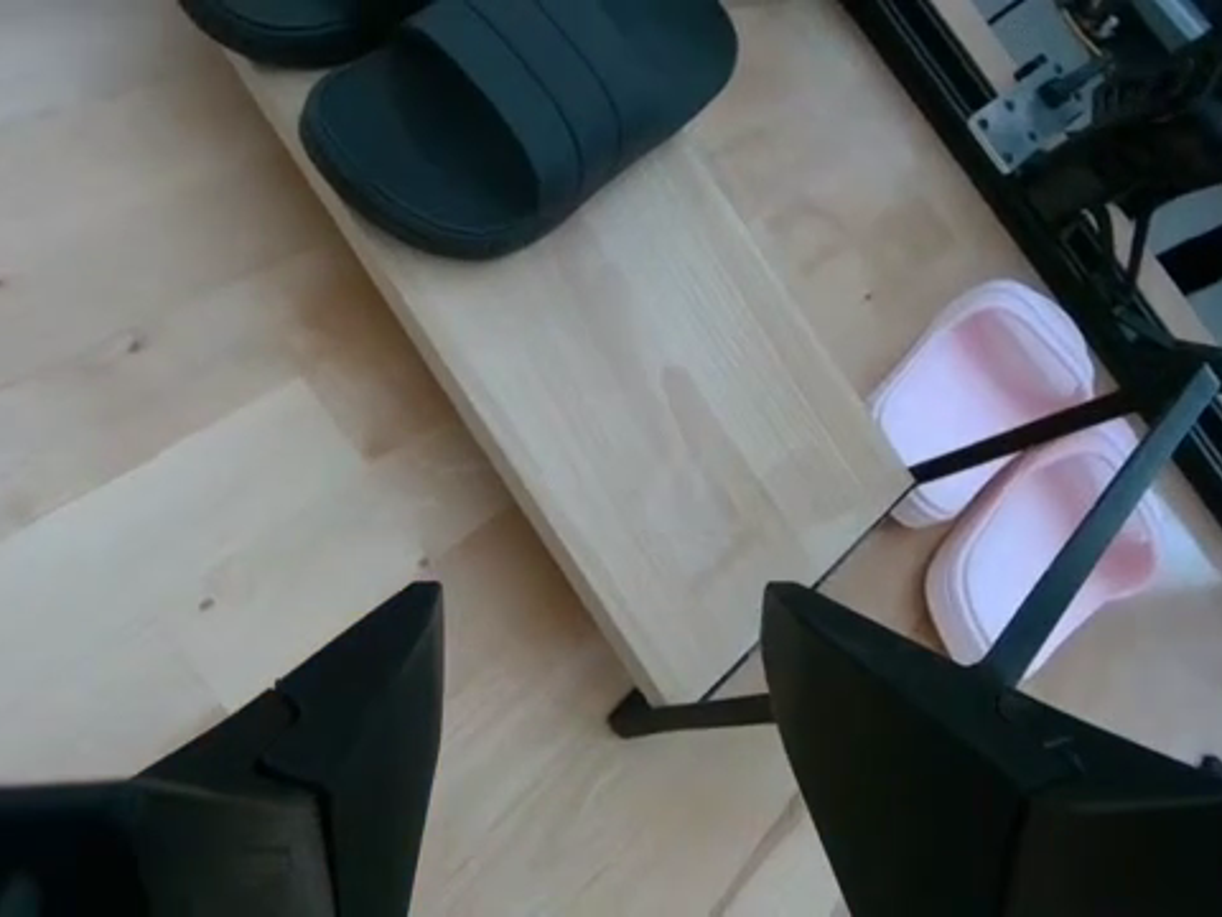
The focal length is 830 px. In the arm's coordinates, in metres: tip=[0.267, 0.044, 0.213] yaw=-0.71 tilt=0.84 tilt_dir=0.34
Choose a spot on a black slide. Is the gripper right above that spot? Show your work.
Black slide: at (515, 98)
Going straight down, the gripper lands at: (259, 714)
Offset right in the picture ≈ 0.050 m
Offset up in the picture ≈ 0.215 m
Picture right, in the arm's axes = (cos(yaw), sin(yaw)) = (cos(-0.71), sin(-0.71)) = (0.758, -0.652)
Picture up, in the arm's axes = (-sin(yaw), cos(yaw)) = (0.652, 0.758)
Move = offset right × picture right + offset up × picture up = 0.050 × (0.758, -0.652) + 0.215 × (0.652, 0.758) = (0.178, 0.130) m
New position = tip + move = (0.267, 0.044) + (0.178, 0.130) = (0.445, 0.174) m
Length of the move = √(0.178² + 0.130²) = 0.220 m
Lined up (within 0.02 m)? 0.220 ≥ 0.02, so no
